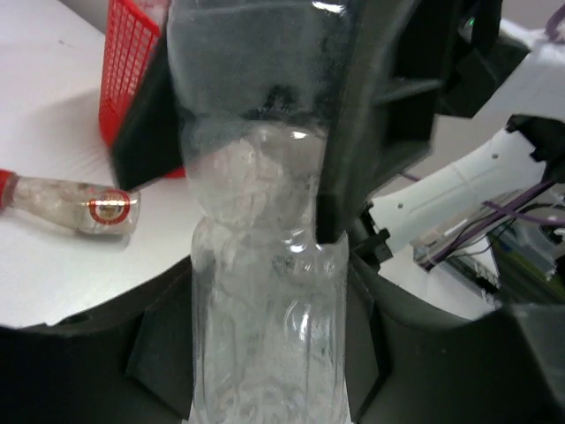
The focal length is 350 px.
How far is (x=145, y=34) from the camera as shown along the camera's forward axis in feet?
1.167

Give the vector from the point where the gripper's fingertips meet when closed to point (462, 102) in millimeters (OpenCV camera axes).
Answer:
(122, -92, 75)

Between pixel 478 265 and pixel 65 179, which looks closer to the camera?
pixel 65 179

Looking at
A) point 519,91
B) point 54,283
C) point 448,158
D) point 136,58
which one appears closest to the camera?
point 519,91

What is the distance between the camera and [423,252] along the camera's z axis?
78.9 centimetres

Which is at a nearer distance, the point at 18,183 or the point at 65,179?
the point at 18,183

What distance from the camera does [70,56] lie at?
1.921 feet

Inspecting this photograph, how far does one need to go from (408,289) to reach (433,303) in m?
0.072

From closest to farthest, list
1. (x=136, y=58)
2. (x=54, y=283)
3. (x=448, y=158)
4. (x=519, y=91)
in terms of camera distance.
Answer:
1. (x=519, y=91)
2. (x=54, y=283)
3. (x=136, y=58)
4. (x=448, y=158)

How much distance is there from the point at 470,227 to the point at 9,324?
2.534 ft

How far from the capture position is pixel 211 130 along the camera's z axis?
3.92 inches

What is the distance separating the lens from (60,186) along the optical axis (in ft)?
1.258

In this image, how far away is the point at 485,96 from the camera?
22.6 cm

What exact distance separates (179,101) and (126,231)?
0.346 metres

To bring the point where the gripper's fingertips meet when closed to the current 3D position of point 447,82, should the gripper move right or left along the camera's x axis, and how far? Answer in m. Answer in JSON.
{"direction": "right", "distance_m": 0.108}

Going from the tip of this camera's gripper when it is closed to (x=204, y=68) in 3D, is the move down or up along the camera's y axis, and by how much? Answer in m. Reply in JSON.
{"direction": "up", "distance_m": 0.058}

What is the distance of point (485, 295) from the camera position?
887 millimetres

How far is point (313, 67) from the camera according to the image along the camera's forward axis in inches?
3.86

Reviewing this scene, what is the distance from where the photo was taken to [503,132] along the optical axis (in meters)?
0.401

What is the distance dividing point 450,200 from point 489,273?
0.646m

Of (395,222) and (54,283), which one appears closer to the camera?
(54,283)

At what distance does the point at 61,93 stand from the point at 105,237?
269 mm

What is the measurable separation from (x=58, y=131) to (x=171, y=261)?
0.245 m

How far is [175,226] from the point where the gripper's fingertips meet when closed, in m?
0.361

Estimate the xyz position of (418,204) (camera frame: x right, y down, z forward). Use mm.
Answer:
(162, -15, 419)

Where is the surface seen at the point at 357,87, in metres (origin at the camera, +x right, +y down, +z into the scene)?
(0.020, -0.036, 0.095)

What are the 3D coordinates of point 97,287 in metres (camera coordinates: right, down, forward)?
(-0.202, 0.076, 0.368)
